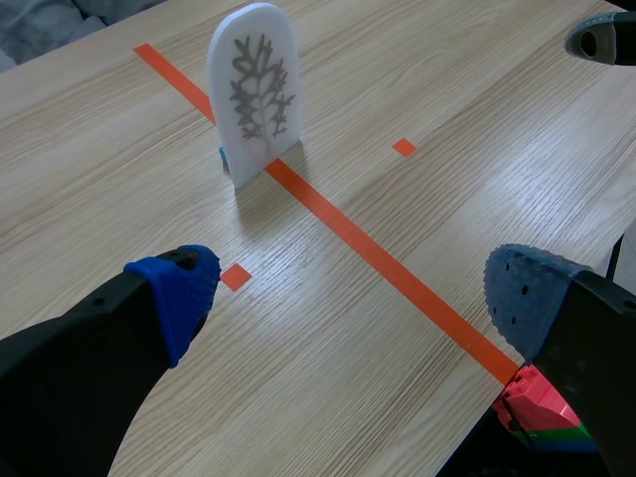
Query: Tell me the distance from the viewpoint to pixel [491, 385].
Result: 29.2 cm
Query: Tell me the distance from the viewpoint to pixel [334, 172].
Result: 38.5 cm
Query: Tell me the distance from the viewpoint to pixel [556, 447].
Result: 26.8 cm
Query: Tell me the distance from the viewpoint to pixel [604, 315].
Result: 7.7 cm
